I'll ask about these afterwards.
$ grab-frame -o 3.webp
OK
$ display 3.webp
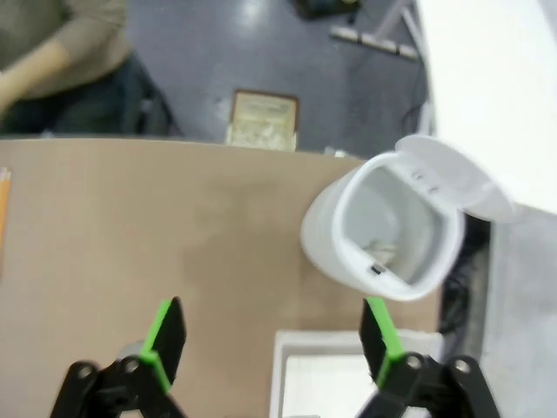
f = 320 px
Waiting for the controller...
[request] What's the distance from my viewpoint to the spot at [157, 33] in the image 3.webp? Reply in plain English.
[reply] The depth is 50.8 inches.
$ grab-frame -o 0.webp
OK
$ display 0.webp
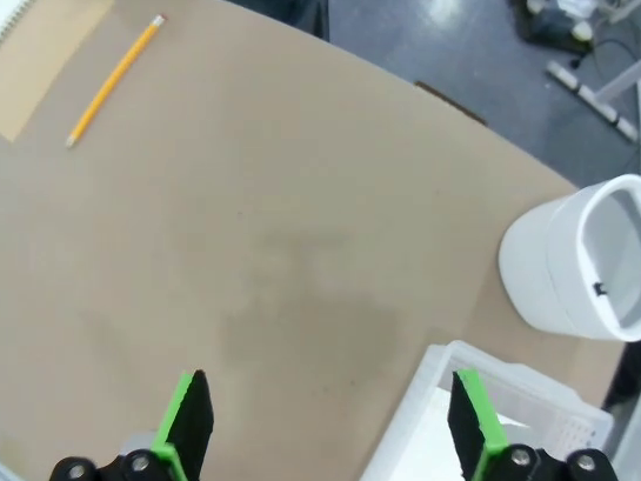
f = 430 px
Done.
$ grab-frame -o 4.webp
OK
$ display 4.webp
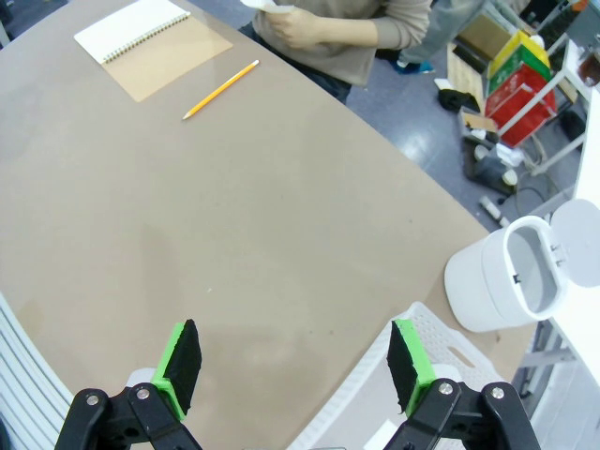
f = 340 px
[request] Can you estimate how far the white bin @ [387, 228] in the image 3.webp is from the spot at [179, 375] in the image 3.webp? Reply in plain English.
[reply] Straight line: 13.5 inches.
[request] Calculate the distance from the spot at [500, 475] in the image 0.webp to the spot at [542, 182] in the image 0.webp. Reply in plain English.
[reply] approx 16.8 inches
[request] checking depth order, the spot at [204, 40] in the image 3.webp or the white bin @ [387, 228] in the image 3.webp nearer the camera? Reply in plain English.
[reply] Closer: the white bin @ [387, 228] in the image 3.webp
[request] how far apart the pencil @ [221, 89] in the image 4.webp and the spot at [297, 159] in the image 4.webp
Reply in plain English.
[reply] About 6.8 inches apart.
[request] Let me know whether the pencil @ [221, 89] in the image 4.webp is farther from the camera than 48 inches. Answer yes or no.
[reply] no
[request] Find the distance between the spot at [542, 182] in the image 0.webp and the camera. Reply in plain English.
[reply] About 17.0 inches.
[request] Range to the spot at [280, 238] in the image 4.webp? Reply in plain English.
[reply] Roughly 17.6 inches from the viewpoint.
